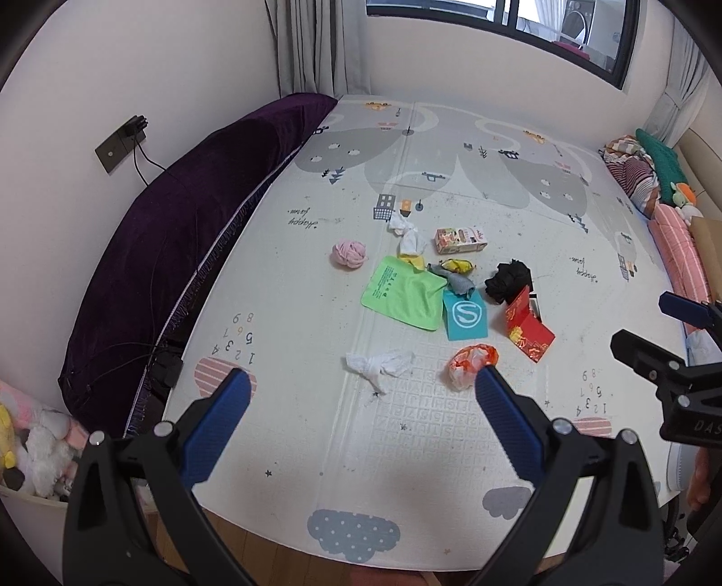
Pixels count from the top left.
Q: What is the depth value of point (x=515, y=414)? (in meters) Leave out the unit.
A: 0.082
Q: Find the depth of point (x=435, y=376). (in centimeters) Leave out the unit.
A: 49.5
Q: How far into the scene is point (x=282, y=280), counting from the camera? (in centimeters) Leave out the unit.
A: 61.3
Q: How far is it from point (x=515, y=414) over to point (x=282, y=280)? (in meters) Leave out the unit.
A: 0.586
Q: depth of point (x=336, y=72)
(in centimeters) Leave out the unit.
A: 108.0
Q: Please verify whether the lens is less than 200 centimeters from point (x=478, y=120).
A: yep
